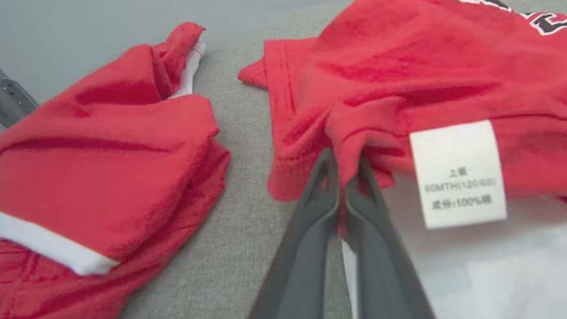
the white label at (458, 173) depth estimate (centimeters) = 8.9
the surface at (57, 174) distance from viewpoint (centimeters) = 16.3
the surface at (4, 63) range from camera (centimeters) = 72.4
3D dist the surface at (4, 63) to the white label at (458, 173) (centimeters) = 92.8
